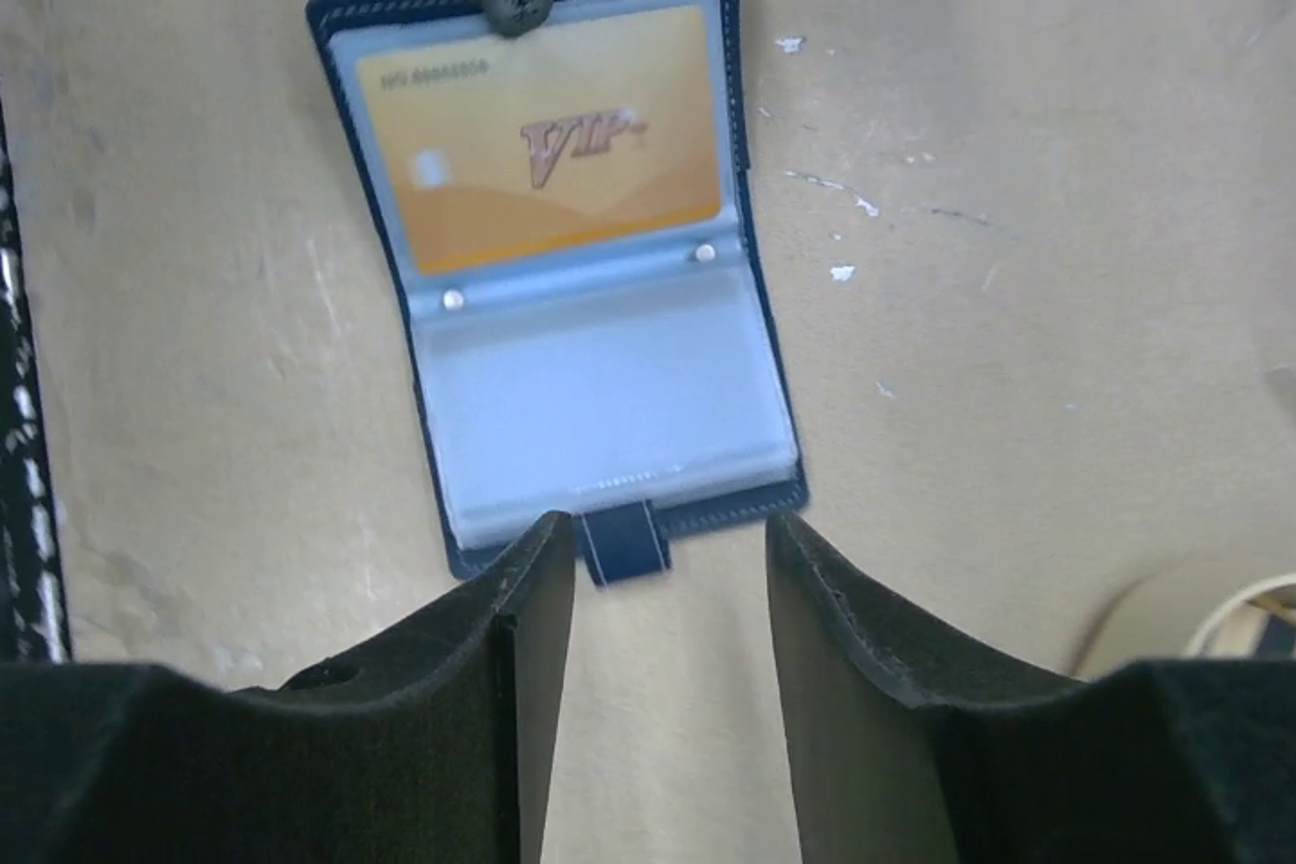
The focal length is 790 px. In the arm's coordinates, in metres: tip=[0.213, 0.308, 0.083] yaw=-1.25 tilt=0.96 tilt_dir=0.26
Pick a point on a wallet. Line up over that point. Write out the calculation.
Wallet: at (548, 144)
Where the gripper would land: (650, 514)
Gap right in the picture ≈ -0.028 m
Gap up in the picture ≈ 0.095 m
Picture right, in the arm's axes = (cos(yaw), sin(yaw)) = (cos(-1.25), sin(-1.25)) = (0.315, -0.949)
Picture up, in the arm's axes = (-sin(yaw), cos(yaw)) = (0.949, 0.315)
Move = gap right * picture right + gap up * picture up = -0.028 * (0.315, -0.949) + 0.095 * (0.949, 0.315) = (0.081, 0.056) m
Goal = tip + move = (0.213, 0.308) + (0.081, 0.056) = (0.294, 0.364) m
Distance to move = sqrt(0.081^2 + 0.056^2) = 0.098 m
Lined up before moving (within 0.02 m)? 0.098 >= 0.02, so no
